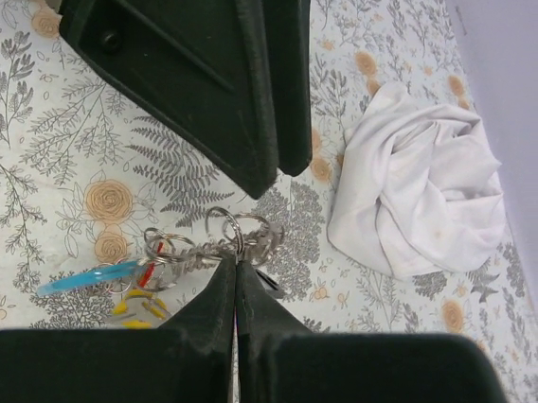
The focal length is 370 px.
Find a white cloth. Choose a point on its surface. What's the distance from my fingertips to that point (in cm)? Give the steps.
Where the fingertips would meet: at (236, 270), depth ≈ 14.9 cm
White cloth: at (419, 210), depth ≈ 45.3 cm
Forward = object depth - fingertip depth = 45.3 - 14.9 = 30.4 cm
Right of the fingertips ≈ 22.3 cm
Down from the fingertips ≈ -3.5 cm
Straight-line distance = sqrt(forward^2 + right^2 + down^2) = sqrt(30.4^2 + 22.3^2 + (-3.5)^2) = 37.9 cm
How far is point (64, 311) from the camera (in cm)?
27.8
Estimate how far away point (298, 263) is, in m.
0.38
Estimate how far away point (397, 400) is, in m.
0.03
